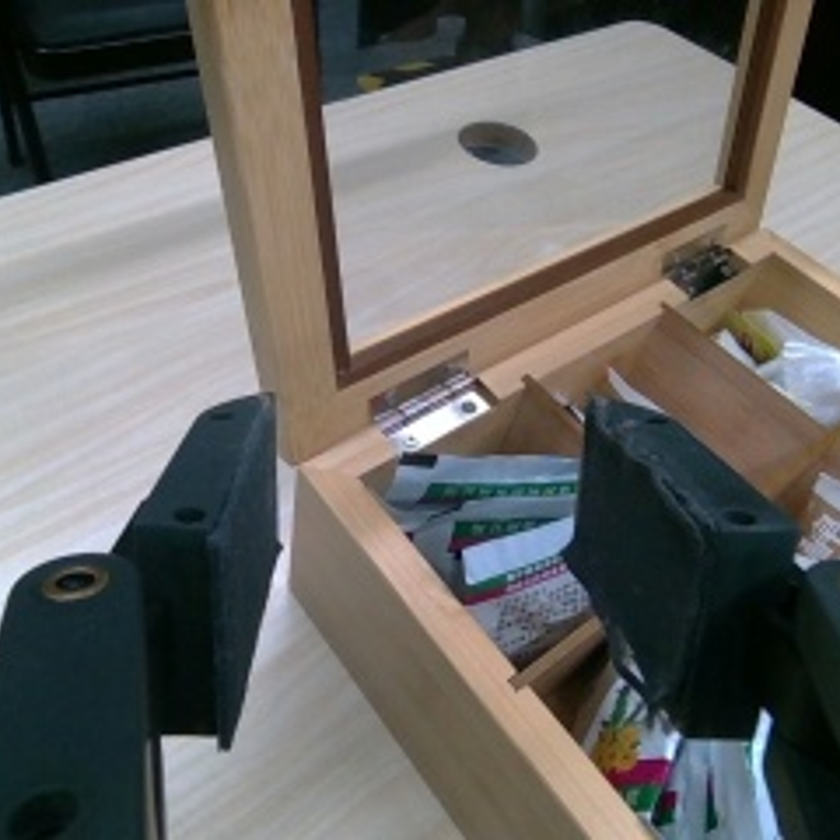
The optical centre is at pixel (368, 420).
- Suppose the camera sits at the origin with axes x right, y down, z forward. Where, in mm, is the hinge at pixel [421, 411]?
= (16, -3, 228)
- Relative to the camera, what is the 3D location of the lid? Give three values in mm along the axes x right, y down, z forward.
= (28, -64, 225)
